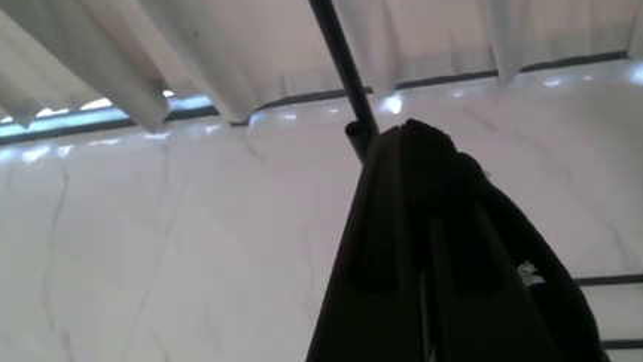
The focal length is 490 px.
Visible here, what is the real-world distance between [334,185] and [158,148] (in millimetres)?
733

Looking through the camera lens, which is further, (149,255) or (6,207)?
(6,207)

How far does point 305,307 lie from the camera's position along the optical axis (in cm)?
130.2

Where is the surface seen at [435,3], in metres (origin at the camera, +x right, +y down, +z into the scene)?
(0.327, -0.508, 1.331)

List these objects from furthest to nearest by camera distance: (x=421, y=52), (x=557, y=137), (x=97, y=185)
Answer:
(x=97, y=185)
(x=421, y=52)
(x=557, y=137)

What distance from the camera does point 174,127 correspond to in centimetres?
185.0

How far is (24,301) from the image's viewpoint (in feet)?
5.40

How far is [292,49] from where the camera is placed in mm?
1543

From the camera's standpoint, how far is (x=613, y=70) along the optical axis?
1.34 metres

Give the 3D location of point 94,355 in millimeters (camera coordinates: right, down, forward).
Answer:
(-636, 490, 1446)

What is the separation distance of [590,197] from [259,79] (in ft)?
3.60

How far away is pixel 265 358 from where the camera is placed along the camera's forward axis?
1.27 meters

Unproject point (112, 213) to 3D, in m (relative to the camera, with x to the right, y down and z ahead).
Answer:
(-0.710, 0.109, 1.726)

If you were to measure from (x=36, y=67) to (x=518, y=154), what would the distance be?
1.70 metres

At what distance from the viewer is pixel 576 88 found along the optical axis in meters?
1.36

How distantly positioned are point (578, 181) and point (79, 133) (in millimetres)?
1828

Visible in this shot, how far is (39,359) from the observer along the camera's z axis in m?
1.50

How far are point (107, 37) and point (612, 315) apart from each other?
1.65 m

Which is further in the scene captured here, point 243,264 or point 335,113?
point 335,113

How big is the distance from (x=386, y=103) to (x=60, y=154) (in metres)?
1.32

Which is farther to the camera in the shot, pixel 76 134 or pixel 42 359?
pixel 76 134

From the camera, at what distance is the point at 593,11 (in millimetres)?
1281

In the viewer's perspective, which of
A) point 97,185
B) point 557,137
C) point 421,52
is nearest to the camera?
point 557,137
